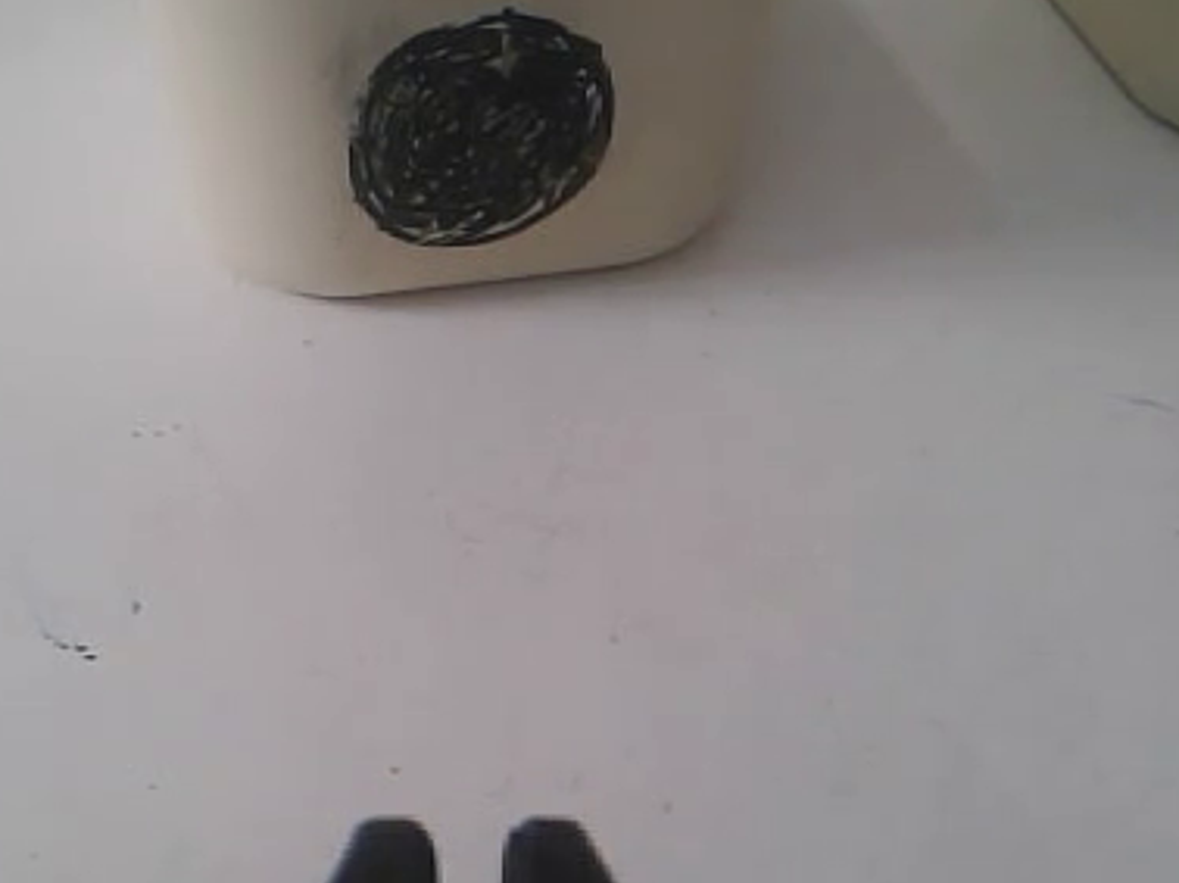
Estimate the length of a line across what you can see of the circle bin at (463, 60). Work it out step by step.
Real size ≈ 14.8 cm
Edges: (160, 68), (753, 68)
Size in the image = 753 - 160 = 593 px
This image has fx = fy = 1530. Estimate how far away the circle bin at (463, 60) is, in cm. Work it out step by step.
Depth = focal length × real size / size in the image = 1530 × 14.8 / 593 = 38.2 cm
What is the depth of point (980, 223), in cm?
44.7
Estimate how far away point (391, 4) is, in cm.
34.6
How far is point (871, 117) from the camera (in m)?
0.495
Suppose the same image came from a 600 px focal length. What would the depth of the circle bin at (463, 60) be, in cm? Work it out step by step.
Depth = focal length × real size / size in the image = 600 × 14.8 / 593 = 15.0 cm
